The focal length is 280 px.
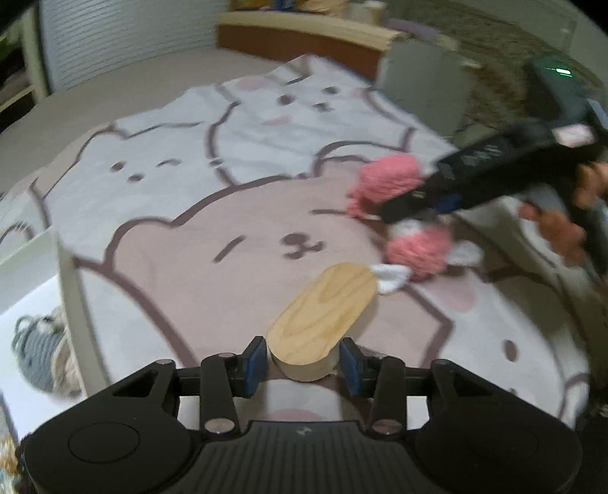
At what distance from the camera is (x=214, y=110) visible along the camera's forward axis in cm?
36.9

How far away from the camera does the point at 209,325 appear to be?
19.1cm

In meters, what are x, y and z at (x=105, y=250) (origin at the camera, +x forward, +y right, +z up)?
(0.217, -0.183, 0.026)

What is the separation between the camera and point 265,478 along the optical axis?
0.142ft

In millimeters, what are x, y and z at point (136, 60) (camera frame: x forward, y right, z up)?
(644, -589, 766)

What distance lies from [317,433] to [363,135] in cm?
38.2

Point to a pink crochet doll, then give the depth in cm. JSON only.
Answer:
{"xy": [419, 252], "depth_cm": 19.5}

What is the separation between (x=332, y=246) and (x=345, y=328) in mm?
102

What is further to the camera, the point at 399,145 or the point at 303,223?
the point at 399,145

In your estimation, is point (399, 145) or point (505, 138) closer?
point (505, 138)

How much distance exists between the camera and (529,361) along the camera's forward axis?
0.185 meters

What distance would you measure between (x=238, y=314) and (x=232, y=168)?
177 millimetres

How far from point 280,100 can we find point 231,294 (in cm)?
33.5

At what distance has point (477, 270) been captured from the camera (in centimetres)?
23.5

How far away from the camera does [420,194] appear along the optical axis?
0.182m

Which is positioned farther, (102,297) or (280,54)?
(280,54)

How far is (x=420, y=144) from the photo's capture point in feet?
1.124

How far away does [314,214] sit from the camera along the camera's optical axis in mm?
259
